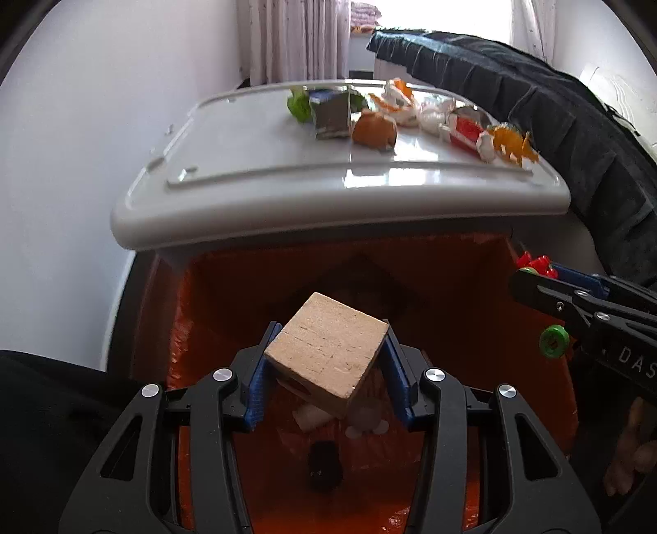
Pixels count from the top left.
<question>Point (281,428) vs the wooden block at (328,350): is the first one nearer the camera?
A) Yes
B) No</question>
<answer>B</answer>
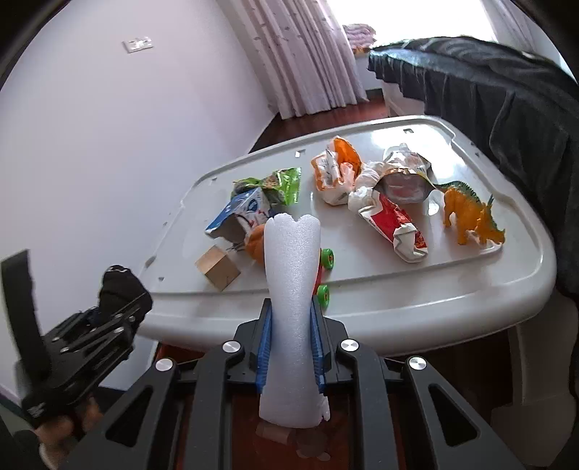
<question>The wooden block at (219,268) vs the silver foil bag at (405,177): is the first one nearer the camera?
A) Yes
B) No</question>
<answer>B</answer>
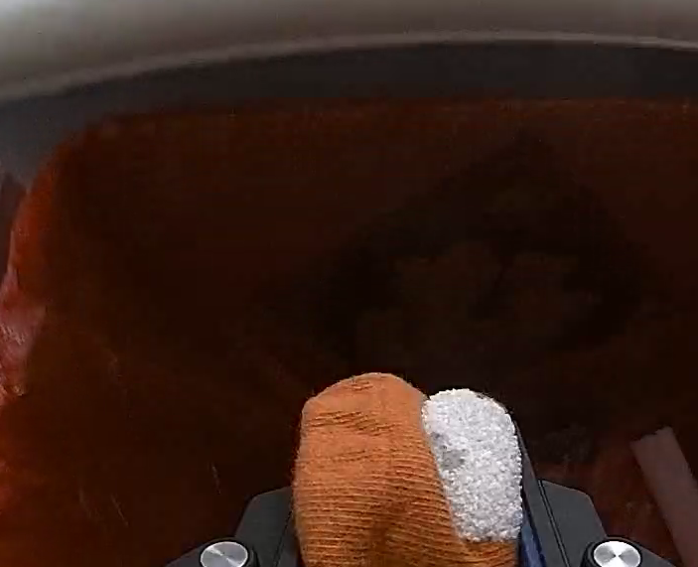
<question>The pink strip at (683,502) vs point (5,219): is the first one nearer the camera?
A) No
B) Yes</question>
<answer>B</answer>
